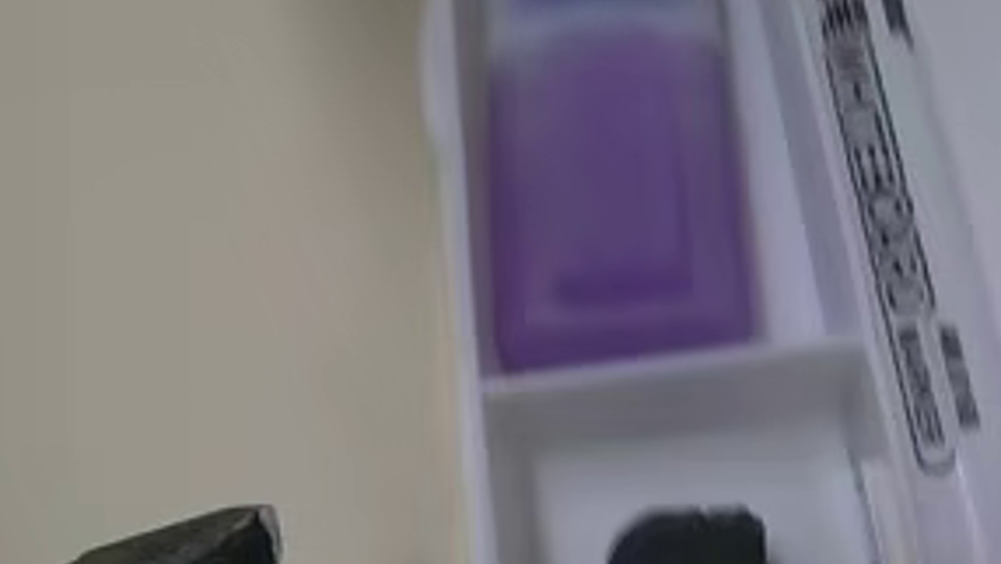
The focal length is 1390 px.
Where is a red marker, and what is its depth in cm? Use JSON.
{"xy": [967, 460], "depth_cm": 13.9}
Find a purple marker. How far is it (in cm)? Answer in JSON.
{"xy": [617, 183], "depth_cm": 14.5}
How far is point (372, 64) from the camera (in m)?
0.166
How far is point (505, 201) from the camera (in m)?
0.146
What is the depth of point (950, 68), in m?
0.161
